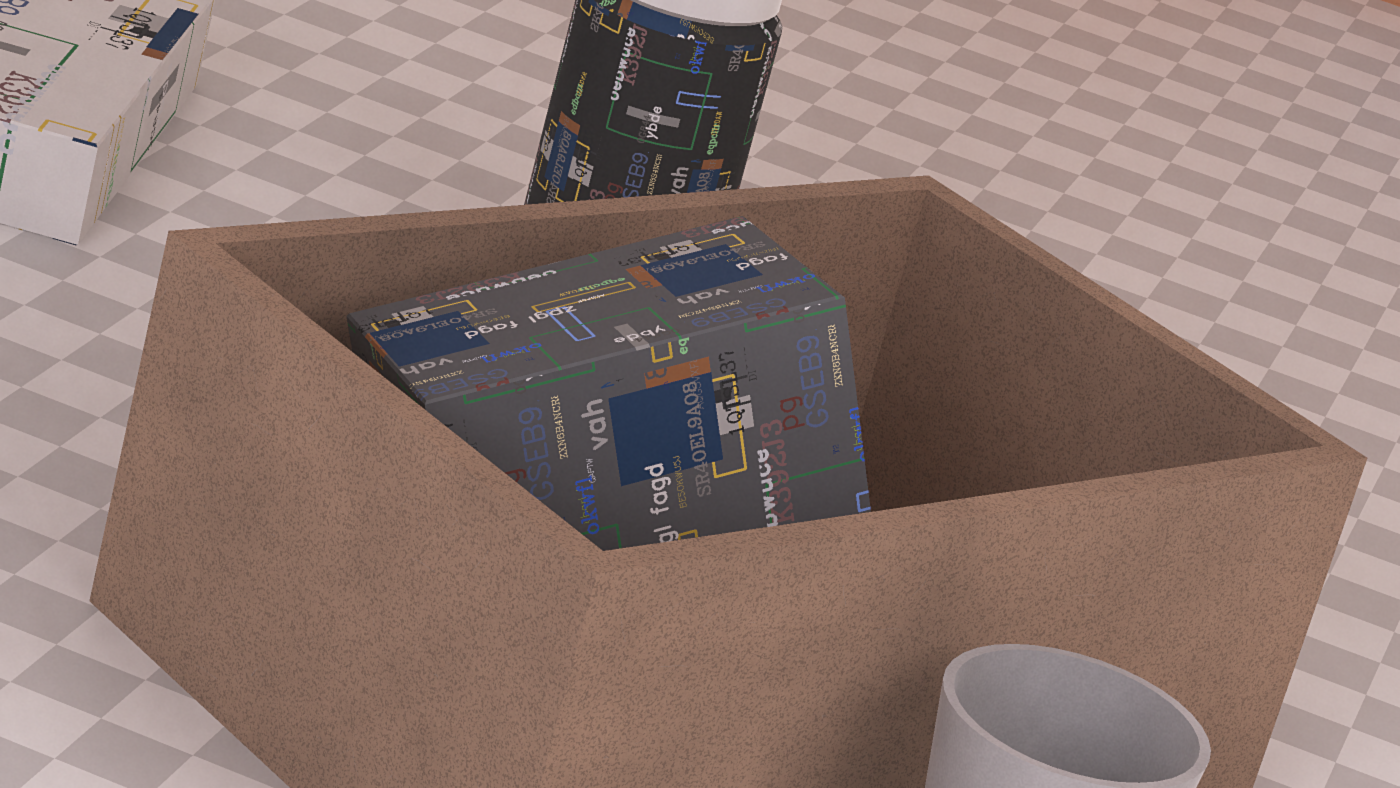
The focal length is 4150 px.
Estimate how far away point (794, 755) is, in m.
1.12
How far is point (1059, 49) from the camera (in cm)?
192.2
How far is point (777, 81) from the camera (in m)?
1.78
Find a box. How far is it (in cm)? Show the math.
Position in the image: (644, 384)
Edge pixels: (436, 418), (851, 357)
Span in pixels = sqrt((851 - 436)^2 + (418 - 357)^2) = 419 px
True span: about 12.0 cm
Distance = focal length * true span / span in pixels = 4150 * 12.0 / 419 = 118.9 cm
